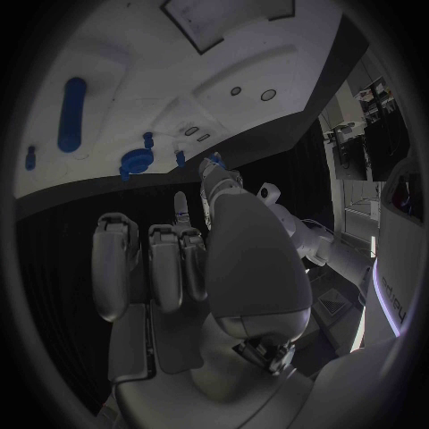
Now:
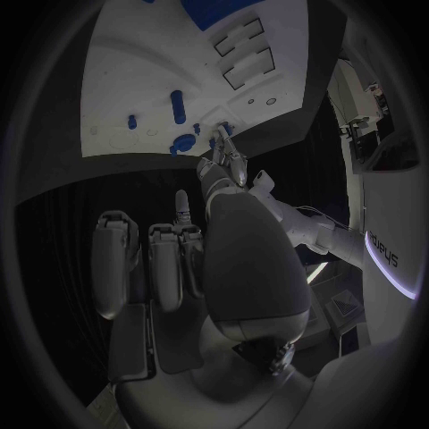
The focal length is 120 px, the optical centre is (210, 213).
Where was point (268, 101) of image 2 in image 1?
[264, 94]
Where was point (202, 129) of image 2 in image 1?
[157, 140]
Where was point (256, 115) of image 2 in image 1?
[242, 117]
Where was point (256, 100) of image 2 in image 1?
[246, 90]
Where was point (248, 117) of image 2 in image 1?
[229, 120]
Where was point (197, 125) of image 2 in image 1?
[148, 135]
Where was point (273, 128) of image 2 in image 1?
[261, 135]
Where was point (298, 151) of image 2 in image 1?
[280, 158]
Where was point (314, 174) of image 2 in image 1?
[297, 182]
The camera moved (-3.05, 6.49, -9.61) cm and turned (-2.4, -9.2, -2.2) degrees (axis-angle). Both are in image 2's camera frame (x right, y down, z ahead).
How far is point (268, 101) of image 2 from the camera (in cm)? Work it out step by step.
Same point in image 1: (264, 94)
Lens distortion: too large to triangulate
Depth ≈ 19.3 cm
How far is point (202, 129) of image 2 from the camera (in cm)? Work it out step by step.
Same point in image 1: (157, 140)
Lens distortion: too large to triangulate
Depth ≈ 27.3 cm
